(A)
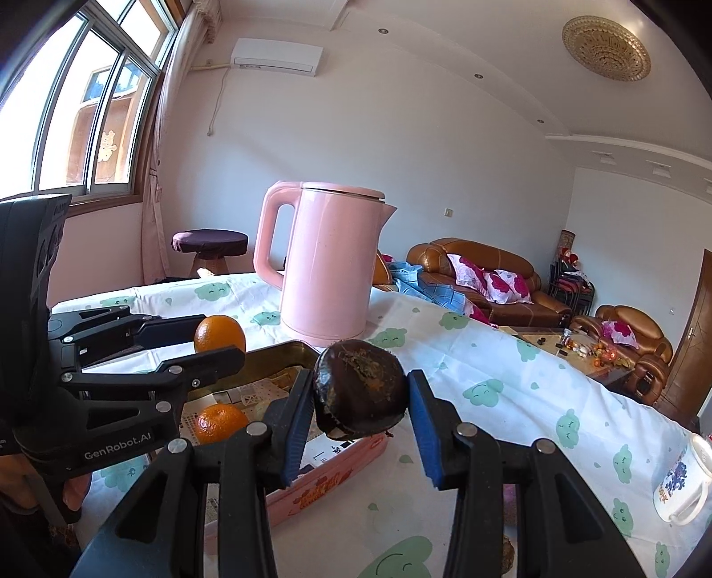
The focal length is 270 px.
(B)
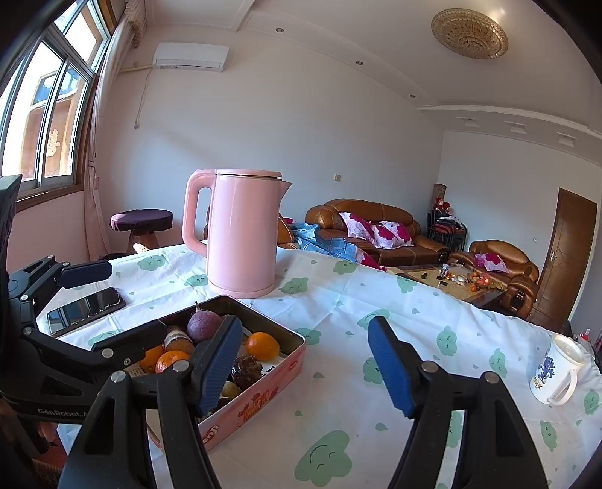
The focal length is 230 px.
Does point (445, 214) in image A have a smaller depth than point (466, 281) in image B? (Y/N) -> N
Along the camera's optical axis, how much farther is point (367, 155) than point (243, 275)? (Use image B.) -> 2.60 metres
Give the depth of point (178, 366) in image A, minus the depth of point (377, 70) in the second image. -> -2.20 metres
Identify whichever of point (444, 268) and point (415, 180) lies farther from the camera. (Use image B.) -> point (415, 180)
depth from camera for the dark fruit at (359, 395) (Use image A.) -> 0.10 metres
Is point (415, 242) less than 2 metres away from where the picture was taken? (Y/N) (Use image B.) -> N
